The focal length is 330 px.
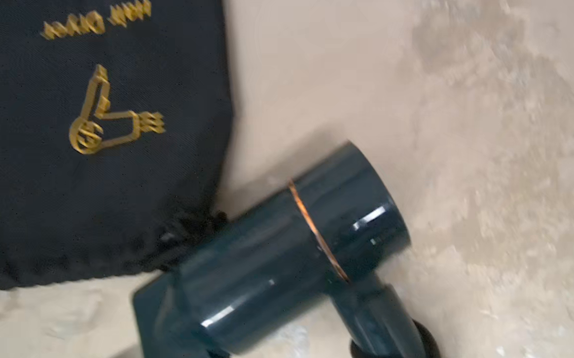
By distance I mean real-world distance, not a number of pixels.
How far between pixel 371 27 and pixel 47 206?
0.276 meters

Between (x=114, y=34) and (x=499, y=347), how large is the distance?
0.365 m

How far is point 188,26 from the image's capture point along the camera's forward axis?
29.6 centimetres

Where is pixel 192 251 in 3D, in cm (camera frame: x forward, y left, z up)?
(19.8, 5.3, -4.0)

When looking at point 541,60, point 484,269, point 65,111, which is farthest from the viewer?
point 65,111

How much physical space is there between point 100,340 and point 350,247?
0.199m

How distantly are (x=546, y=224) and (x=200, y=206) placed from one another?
23.7 centimetres

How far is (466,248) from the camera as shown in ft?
0.679

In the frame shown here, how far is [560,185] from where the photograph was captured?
20.3cm

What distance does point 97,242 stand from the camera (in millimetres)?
259

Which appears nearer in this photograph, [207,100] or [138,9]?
[207,100]

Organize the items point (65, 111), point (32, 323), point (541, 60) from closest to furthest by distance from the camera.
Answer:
1. point (541, 60)
2. point (32, 323)
3. point (65, 111)

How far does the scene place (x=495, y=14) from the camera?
245 millimetres

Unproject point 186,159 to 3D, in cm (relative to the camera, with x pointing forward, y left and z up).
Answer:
(26.0, 7.1, 1.2)

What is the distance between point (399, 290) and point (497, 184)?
0.097 metres

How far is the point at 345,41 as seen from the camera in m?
0.267

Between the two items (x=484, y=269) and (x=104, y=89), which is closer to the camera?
(x=484, y=269)

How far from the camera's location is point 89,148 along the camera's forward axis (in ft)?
0.932

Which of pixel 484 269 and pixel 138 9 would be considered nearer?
pixel 484 269

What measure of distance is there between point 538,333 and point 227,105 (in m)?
0.262

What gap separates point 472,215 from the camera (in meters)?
0.212

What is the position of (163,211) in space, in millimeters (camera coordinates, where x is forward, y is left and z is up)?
(251, 85, -23)

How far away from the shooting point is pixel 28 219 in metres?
0.276
